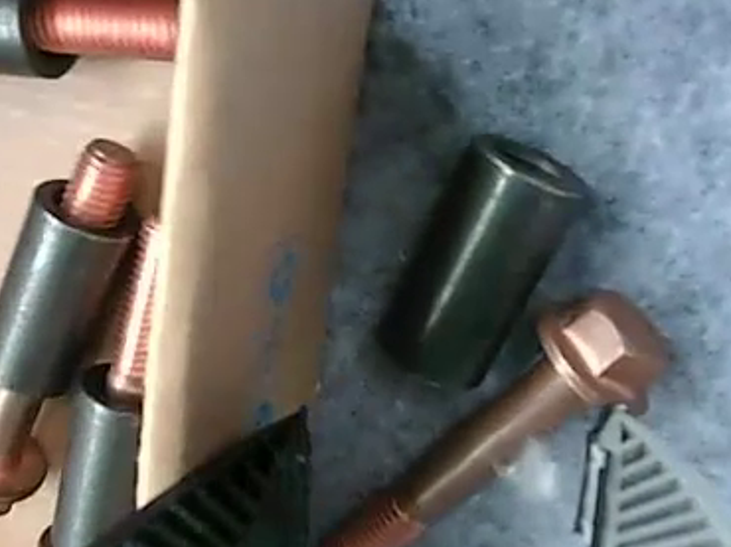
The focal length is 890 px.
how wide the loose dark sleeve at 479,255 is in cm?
Somewhere near 1.8 centimeters.
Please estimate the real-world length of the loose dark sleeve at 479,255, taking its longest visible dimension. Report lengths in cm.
I'd say 3.7 centimeters.
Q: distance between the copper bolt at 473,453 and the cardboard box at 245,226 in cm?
Approximately 5.7 centimeters.
